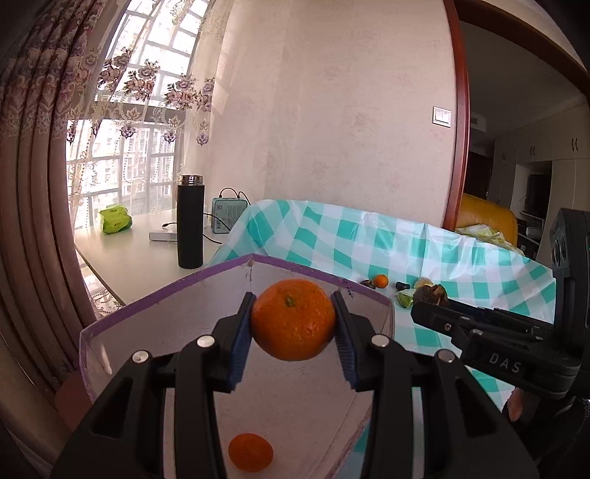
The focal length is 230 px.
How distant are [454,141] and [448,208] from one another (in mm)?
317

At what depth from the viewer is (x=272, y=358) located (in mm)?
313

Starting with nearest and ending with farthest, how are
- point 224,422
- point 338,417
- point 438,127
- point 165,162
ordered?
point 224,422 < point 338,417 < point 438,127 < point 165,162

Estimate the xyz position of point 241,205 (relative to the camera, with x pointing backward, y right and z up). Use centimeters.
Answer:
(-79.4, -18.8, 13.2)

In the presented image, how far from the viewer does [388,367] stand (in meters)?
0.061

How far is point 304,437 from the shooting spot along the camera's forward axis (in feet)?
0.627

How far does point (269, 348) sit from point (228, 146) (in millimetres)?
1059

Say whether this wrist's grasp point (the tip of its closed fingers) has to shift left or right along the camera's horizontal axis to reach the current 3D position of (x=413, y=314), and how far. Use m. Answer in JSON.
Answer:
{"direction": "right", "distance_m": 0.097}

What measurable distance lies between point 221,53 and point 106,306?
1207 mm

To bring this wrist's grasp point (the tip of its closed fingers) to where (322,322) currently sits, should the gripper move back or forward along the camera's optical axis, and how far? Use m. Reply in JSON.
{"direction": "back", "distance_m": 0.035}

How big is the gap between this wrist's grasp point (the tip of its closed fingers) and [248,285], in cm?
28.3

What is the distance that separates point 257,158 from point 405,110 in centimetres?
72.1

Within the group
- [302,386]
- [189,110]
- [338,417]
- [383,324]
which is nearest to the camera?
[338,417]

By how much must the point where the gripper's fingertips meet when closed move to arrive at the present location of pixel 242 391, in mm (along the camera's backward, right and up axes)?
(-117, -68, -162)

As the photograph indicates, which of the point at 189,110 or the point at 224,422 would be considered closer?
the point at 224,422

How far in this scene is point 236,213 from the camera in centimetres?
79.4

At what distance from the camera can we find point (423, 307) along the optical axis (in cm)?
15.3

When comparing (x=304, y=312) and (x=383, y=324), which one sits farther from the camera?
(x=383, y=324)

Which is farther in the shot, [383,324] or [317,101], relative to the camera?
[317,101]

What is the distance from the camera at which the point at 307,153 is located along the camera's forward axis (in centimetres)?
108.0

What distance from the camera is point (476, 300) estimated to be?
0.484 m

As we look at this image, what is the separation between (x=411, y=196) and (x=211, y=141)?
99.5 centimetres

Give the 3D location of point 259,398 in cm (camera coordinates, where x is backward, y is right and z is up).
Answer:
(-24.2, -4.5, -20.1)

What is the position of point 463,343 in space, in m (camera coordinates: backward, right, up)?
(-0.101, 0.104, -0.062)

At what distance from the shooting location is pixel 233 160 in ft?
3.230

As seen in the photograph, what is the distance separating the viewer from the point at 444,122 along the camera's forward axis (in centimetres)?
76.4

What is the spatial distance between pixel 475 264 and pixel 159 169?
1508mm
